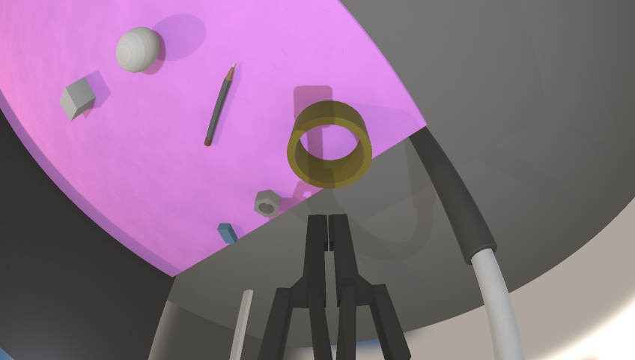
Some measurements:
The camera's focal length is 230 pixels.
Prompt: Which is nearer to us in this shot, the block near (227, 233) or the ball near (138, 49)?
Response: ball

Prompt: How far from the nut near (266, 208) is the spot at pixel (409, 61)? (Unit: meters)
Response: 0.828

Prompt: Tell me the distance from the viewpoint to the spot at pixel (399, 231). (Unit: meters)
Response: 1.484

Prompt: If I drew a straight line from the ball near (138, 49) to the block near (227, 233), how long would it be? (Unit: meters)
Response: 0.340

Prompt: If I'm looking through this camera, how far away is the spot at pixel (248, 35)? (Unit: meters)
Response: 0.208

Prompt: How far away from the viewer does the spot at pixel (380, 221) sit? (Unit: meters)
Response: 1.424

Prompt: how far away is the nut near (266, 208) from the camera in this shot
(Unit: meters)
Response: 0.363

Prompt: does the camera sit more than 0.1 metres from the pencil near (219, 106)
Response: yes

